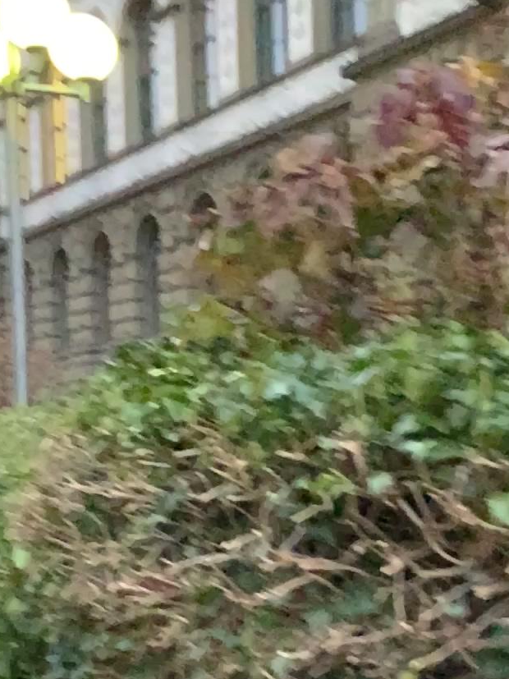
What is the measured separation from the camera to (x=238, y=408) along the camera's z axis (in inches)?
111

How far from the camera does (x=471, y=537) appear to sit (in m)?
2.30

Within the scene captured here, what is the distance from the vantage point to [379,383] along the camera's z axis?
2.51 metres

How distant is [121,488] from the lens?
128 inches

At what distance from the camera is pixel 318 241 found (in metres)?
3.49

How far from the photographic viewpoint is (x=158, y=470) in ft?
10.3

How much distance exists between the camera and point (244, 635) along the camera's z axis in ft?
8.79

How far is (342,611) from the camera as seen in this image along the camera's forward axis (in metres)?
2.49

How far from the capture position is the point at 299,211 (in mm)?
3246
